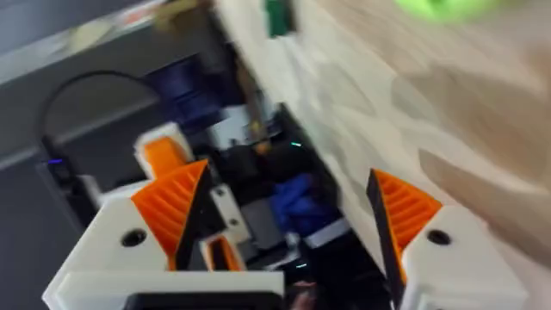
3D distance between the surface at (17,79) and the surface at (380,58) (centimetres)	253.4
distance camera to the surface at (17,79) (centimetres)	200.8
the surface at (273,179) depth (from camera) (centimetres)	47.0
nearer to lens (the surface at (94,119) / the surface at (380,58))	surface at (380,58)
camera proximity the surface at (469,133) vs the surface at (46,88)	surface at (469,133)
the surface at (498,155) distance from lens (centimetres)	14.6
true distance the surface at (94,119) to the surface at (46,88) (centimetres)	44.4
